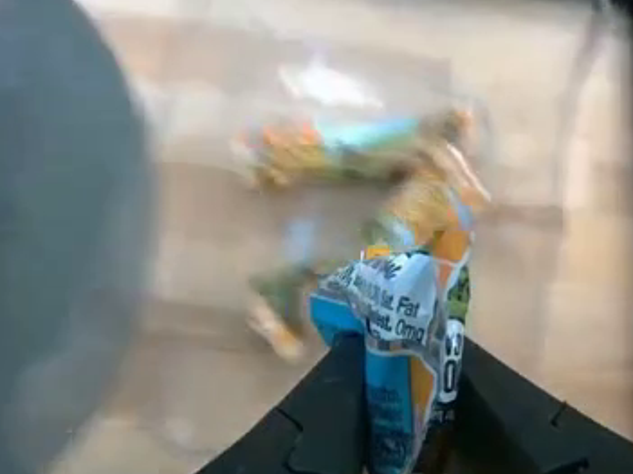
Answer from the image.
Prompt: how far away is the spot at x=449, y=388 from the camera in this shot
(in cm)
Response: 8.2 cm

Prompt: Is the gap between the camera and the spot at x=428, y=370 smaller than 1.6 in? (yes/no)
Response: no

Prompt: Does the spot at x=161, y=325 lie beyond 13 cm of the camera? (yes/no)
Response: yes

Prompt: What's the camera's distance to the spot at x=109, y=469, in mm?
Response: 280 mm

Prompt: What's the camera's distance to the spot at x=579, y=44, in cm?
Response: 35.4 cm

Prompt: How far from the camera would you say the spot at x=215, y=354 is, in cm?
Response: 29.6 cm

